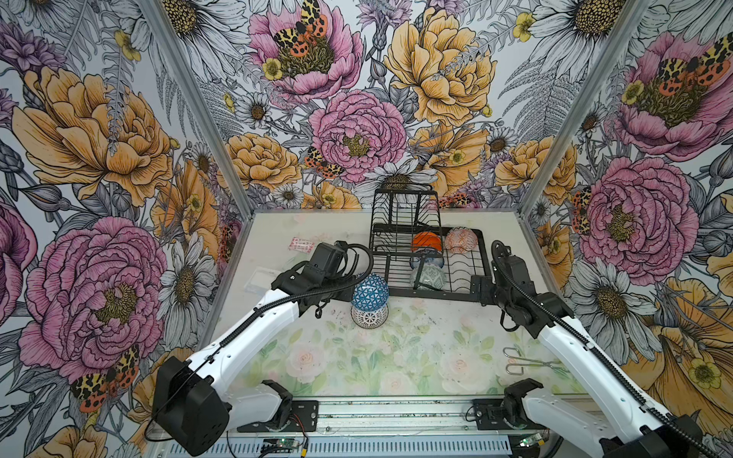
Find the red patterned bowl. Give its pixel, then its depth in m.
(460, 239), 1.098 m
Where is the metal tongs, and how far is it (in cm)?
(504, 349), 86.8 cm
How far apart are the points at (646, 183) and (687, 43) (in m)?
0.299
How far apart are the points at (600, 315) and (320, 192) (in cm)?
105.2
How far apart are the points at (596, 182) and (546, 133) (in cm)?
24.7
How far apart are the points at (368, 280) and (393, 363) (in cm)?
25.1
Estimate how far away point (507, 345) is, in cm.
87.7
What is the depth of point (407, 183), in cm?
118.0
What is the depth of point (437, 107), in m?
0.946
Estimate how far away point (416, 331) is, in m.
0.907
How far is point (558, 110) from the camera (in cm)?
94.8
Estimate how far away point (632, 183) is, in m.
0.760
